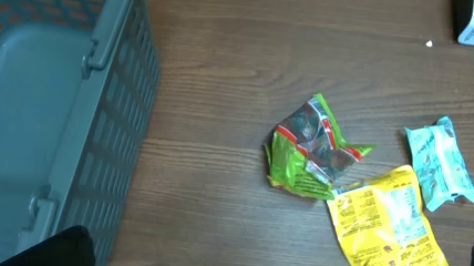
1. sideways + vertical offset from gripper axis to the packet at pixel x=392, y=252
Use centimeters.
You'd move 15.3 centimeters right and 29.6 centimeters down.
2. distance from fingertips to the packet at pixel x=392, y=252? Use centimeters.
43.6 centimeters away.
